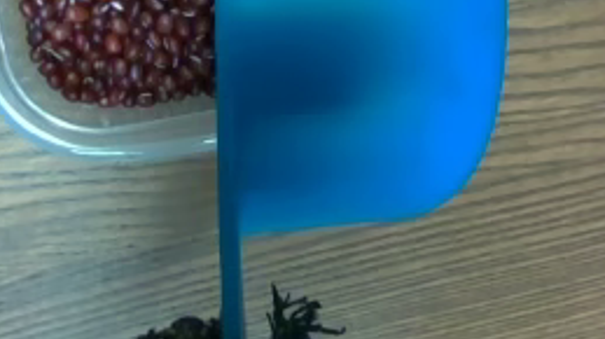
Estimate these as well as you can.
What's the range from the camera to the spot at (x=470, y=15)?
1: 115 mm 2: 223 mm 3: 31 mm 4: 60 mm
1
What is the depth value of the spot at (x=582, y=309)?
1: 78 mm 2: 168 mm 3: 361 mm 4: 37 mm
3
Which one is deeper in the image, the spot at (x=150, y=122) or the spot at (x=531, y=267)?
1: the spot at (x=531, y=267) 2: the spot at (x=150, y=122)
1
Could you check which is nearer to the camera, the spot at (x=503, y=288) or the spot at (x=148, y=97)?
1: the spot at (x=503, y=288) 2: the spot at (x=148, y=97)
2
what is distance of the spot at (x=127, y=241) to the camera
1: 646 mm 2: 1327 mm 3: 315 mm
3
